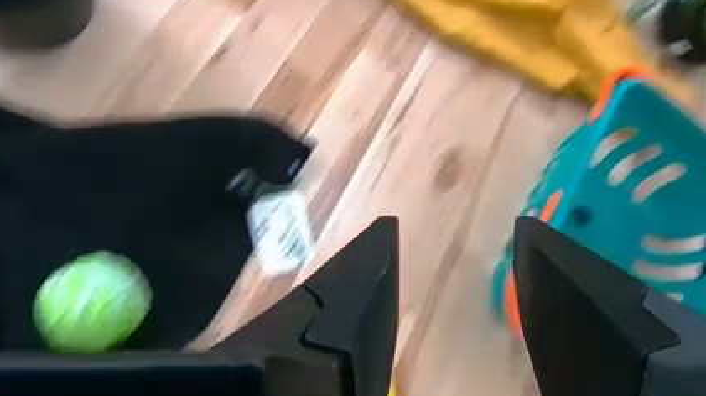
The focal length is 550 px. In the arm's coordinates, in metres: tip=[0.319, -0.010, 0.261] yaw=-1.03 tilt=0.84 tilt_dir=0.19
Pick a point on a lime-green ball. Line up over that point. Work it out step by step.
Lime-green ball: pixel (94, 296)
Going straight down, the gripper lands at: (277, 347)
Gap right in the image ~ -0.102 m
Gap up in the image ~ 0.018 m
Image right, in the arm's axes = (cos(yaw), sin(yaw)) = (cos(-1.03), sin(-1.03)) = (0.515, -0.857)
Image up, in the arm's axes = (-sin(yaw), cos(yaw)) = (0.857, 0.515)
Move = gap right * image right + gap up * image up = -0.102 * (0.515, -0.857) + 0.018 * (0.857, 0.515) = (-0.037, 0.097) m
Target = tip + move = (0.319, -0.010) + (-0.037, 0.097) = (0.282, 0.087) m
Distance to move = sqrt((-0.037)**2 + 0.097**2) = 0.104 m
Lined up already (within 0.02 m)? 0.104 >= 0.02, so no
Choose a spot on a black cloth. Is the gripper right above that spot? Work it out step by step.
Black cloth: pixel (12, 193)
Going straight down, the gripper lands at: (277, 347)
Gap right in the image ~ -0.161 m
Gap up in the image ~ 0.076 m
Image right, in the arm's axes = (cos(yaw), sin(yaw)) = (cos(-1.03), sin(-1.03)) = (0.515, -0.857)
Image up, in the arm's axes = (-sin(yaw), cos(yaw)) = (0.857, 0.515)
Move = gap right * image right + gap up * image up = -0.161 * (0.515, -0.857) + 0.076 * (0.857, 0.515) = (-0.018, 0.177) m
Target = tip + move = (0.319, -0.010) + (-0.018, 0.177) = (0.301, 0.167) m
Distance to move = sqrt((-0.018)**2 + 0.177**2) = 0.178 m
Lined up (within 0.02 m)? 0.178 >= 0.02, so no
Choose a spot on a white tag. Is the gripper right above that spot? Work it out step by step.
White tag: pixel (280, 230)
Going straight down, the gripper lands at: (277, 347)
Gap right in the image ~ -0.007 m
Gap up in the image ~ 0.074 m
Image right, in the arm's axes = (cos(yaw), sin(yaw)) = (cos(-1.03), sin(-1.03)) = (0.515, -0.857)
Image up, in the arm's axes = (-sin(yaw), cos(yaw)) = (0.857, 0.515)
Move = gap right * image right + gap up * image up = -0.007 * (0.515, -0.857) + 0.074 * (0.857, 0.515) = (0.060, 0.044) m
Target = tip + move = (0.319, -0.010) + (0.060, 0.044) = (0.379, 0.034) m
Distance to move = sqrt(0.060**2 + 0.044**2) = 0.074 m
Lined up (within 0.02 m)? 0.074 >= 0.02, so no
